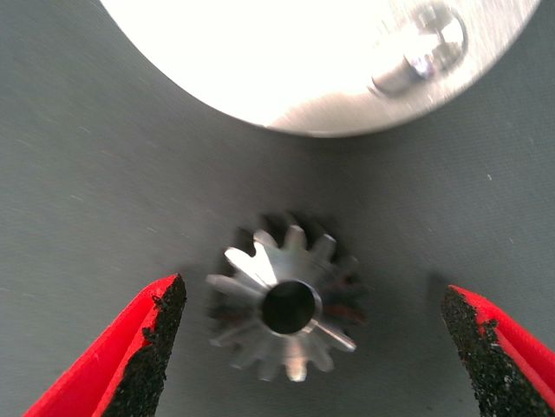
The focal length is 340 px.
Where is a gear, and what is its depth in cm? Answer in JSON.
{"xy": [293, 295], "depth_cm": 8.9}
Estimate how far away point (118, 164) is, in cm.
10.2
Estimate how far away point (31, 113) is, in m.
0.098
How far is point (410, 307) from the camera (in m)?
0.116
